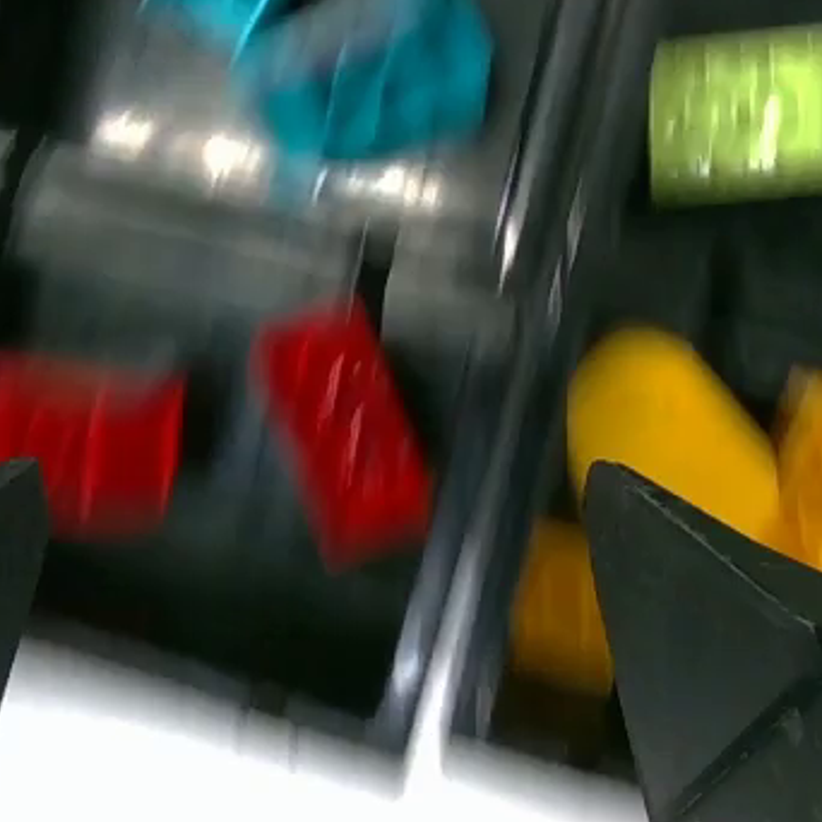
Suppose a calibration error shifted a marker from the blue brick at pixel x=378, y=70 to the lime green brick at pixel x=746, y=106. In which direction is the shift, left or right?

Right.

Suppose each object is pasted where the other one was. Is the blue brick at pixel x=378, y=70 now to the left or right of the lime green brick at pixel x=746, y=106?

Right.

